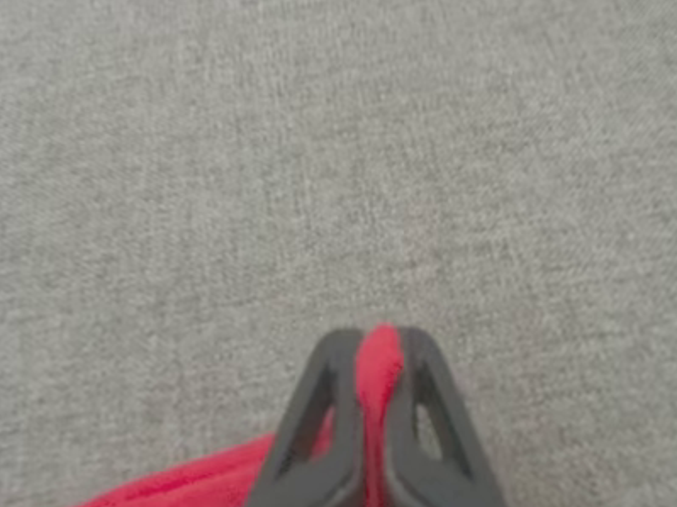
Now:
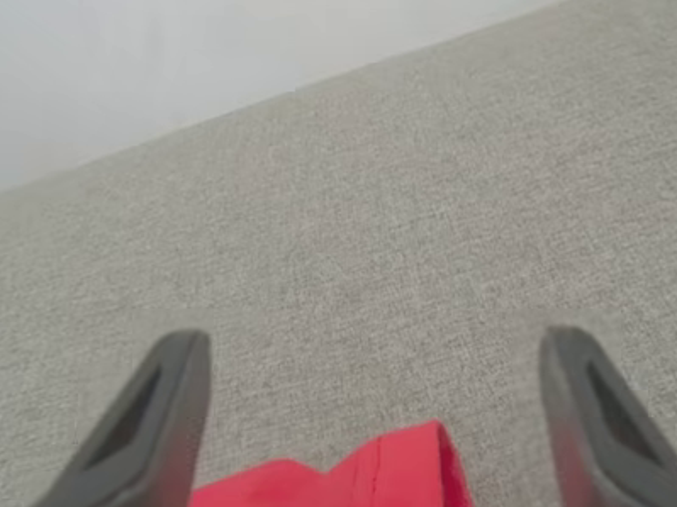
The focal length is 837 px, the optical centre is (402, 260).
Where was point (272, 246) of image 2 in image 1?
[126, 261]
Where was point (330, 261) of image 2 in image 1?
[258, 335]
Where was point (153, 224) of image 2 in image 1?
out of view
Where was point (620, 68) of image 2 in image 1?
out of view
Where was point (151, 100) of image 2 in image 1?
out of view
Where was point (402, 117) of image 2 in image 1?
out of view
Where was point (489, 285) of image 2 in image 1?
[639, 493]
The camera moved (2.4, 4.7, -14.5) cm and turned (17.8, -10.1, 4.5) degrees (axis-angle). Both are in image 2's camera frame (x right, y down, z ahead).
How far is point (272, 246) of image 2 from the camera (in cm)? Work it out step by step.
Match in image 1: (126, 261)
Lens distortion: small
Corrected for the turn = (126, 261) rotated by (-17.8, 10.1, -4.5) degrees = (284, 541)
Shift in y = 541 - 246 = 295 px
Pixels from centre = 541 - 260 = 281 px
Depth = (focal length · move down - pixels from centre · move ahead) / shift = (837 · 4.7 - 281 · (-14.5)) / 295 = (3933.9 - (-4074.5)) / 295 = 8008.4 / 295 = 27.1 cm
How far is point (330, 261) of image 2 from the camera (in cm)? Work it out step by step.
Match in image 1: (258, 335)
Lens distortion: small
Corrected for the turn = (258, 335) rotated by (-17.8, 10.1, -4.5) degrees = (420, 617)
Shift in y = 617 - 261 = 356 px
Pixels from centre = 617 - 260 = 357 px
Depth = (focal length · move down - pixels from centre · move ahead) / shift = (837 · 4.7 - 357 · (-14.5)) / 356 = (3933.9 - (-5176.5)) / 356 = 9110.4 / 356 = 25.6 cm
